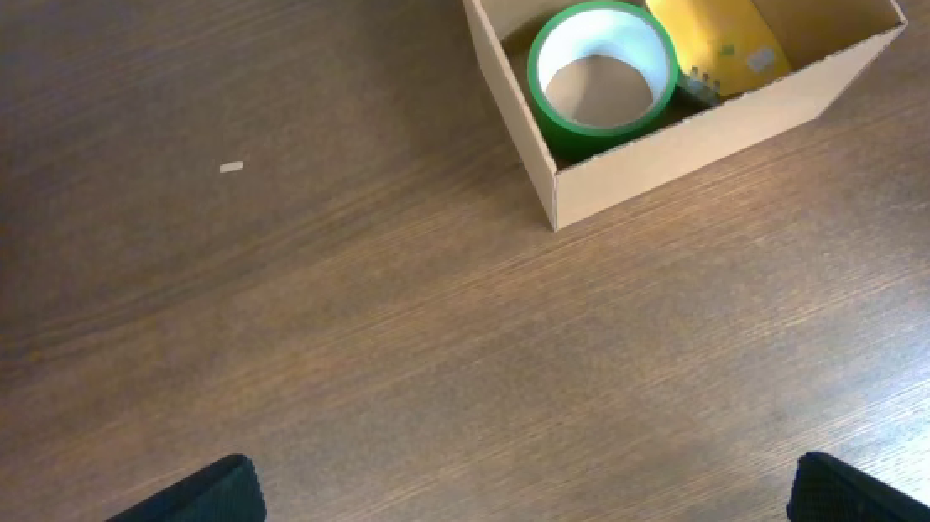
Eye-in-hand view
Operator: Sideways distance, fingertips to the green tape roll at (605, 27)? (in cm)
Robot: Something like 4.5 centimetres right.
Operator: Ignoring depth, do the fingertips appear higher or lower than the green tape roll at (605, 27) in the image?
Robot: The fingertips are lower in the image.
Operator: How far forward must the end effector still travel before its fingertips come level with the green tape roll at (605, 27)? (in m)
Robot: Around 0.318 metres to go.
